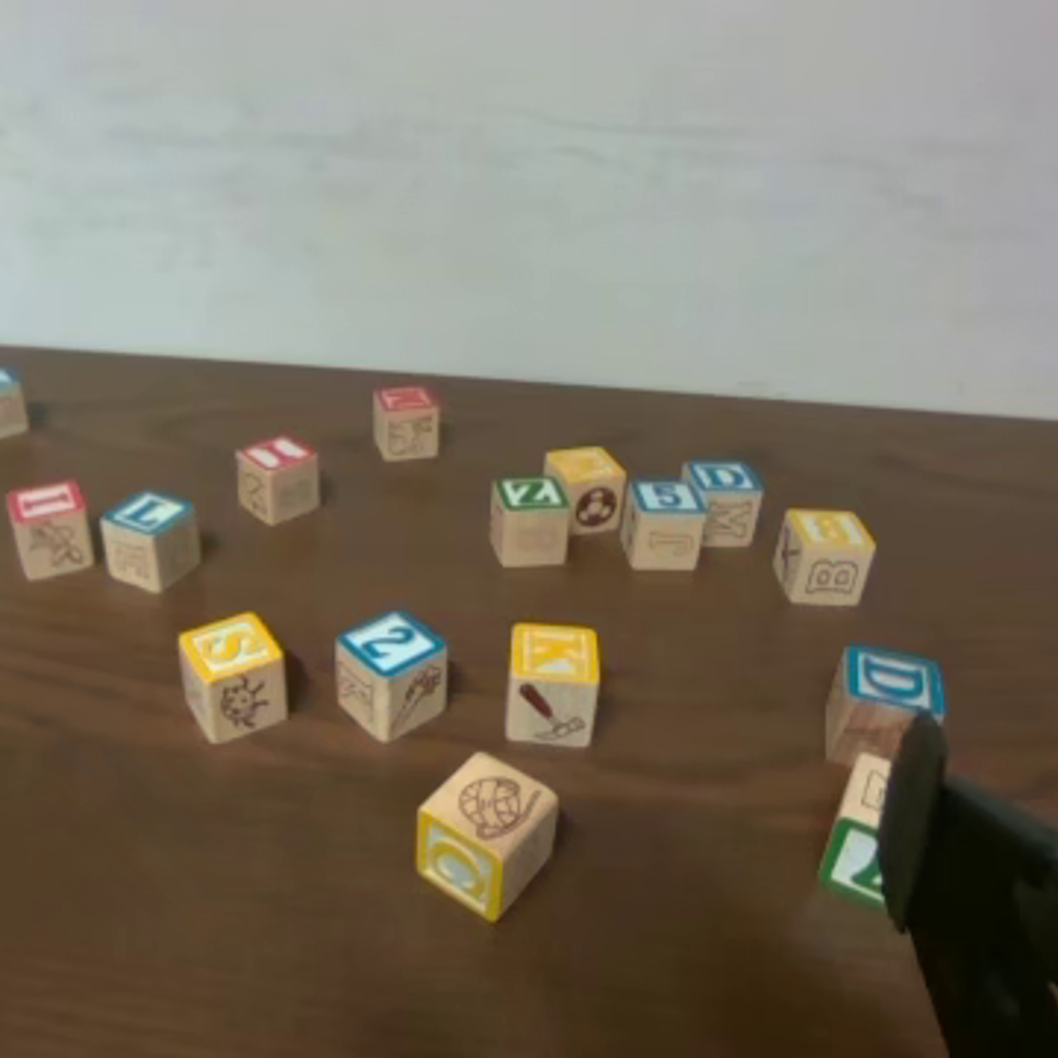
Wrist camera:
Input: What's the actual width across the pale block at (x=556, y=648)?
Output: 2.9 cm.
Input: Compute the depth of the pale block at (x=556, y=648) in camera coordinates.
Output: 33.5 cm.
